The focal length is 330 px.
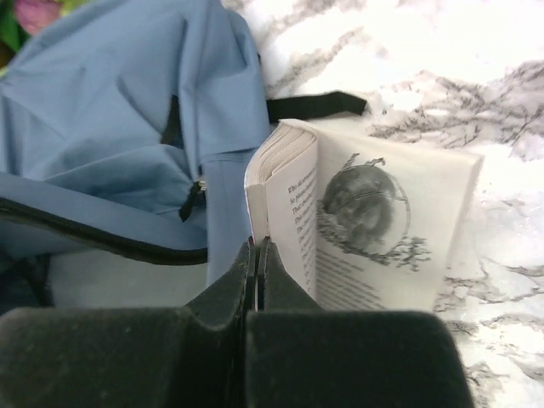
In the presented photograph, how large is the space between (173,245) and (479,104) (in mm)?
260

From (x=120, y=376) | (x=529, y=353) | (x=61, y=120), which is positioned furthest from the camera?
(x=61, y=120)

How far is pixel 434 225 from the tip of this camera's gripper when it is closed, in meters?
0.10

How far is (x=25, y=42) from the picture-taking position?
41.3 cm

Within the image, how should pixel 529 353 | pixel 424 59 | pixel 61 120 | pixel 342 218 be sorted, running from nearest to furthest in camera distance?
pixel 342 218 → pixel 529 353 → pixel 424 59 → pixel 61 120

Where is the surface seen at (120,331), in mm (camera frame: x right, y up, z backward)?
(-15, -12, -33)

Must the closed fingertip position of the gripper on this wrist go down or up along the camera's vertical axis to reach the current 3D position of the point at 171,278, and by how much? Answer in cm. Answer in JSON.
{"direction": "down", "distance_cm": 4.9}

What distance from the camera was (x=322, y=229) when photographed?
21.7 cm

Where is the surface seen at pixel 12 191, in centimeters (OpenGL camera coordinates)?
(-17.0, 0.9, -21.4)

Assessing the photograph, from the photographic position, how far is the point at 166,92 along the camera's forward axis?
27.8 centimetres

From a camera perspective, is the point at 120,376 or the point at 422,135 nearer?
the point at 120,376

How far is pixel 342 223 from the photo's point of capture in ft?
0.69

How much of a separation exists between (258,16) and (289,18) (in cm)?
3.7

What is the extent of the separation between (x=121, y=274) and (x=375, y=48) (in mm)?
331

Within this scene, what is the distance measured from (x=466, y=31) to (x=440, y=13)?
0.090 feet

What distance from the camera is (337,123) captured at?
1.021 feet

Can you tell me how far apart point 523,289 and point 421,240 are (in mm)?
124

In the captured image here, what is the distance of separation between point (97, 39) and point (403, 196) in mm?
343

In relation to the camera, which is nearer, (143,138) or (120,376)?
(120,376)

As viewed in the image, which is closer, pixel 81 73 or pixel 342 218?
pixel 342 218

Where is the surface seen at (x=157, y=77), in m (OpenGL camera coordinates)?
(-0.098, 0.108, -0.279)

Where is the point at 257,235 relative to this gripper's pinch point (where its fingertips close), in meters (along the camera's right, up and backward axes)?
(-0.001, 0.007, -0.002)

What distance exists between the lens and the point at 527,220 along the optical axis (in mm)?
247

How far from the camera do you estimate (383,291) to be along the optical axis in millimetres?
214

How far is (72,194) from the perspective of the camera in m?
0.24

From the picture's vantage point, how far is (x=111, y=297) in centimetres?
34.4

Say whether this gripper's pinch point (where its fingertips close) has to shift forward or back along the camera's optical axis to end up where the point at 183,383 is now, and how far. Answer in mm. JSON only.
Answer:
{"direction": "back", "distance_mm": 111}
